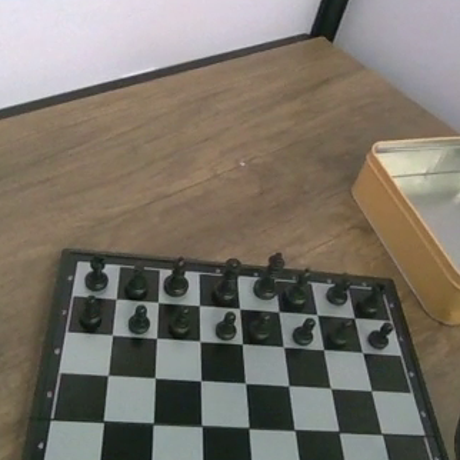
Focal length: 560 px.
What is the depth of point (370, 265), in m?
0.519
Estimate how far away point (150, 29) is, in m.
0.663
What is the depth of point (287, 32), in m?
0.839
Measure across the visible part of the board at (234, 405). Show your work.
True span ~ 27.7 cm
Opposite edges: (33, 405), (429, 405)
Apparent span = 429 - 33 = 396 px
